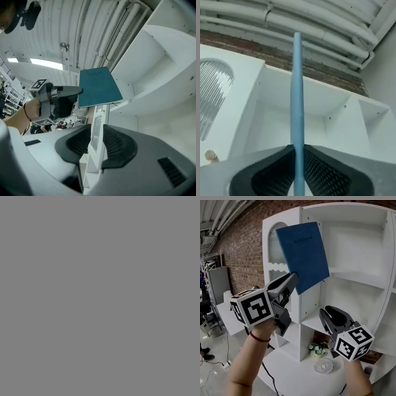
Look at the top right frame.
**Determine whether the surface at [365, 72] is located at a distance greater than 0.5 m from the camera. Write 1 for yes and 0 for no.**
1

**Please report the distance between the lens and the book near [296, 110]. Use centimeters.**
11.3

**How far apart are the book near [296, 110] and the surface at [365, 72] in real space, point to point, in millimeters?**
1390

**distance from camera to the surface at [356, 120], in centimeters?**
42.1

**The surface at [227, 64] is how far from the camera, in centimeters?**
32.0

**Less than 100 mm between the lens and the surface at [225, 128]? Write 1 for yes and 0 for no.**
0

